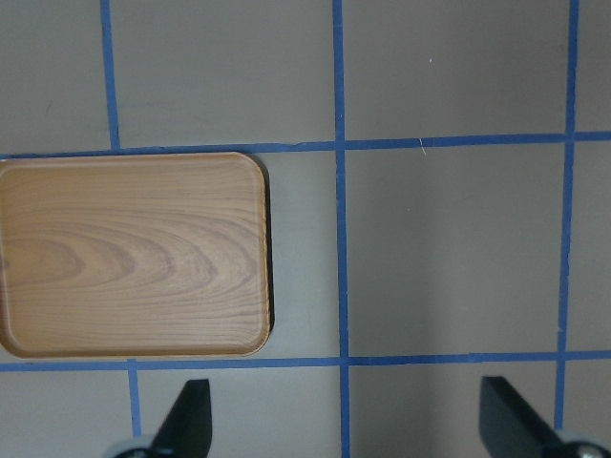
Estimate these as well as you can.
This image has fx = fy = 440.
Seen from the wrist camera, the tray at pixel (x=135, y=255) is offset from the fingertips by 0.206 meters to the left.
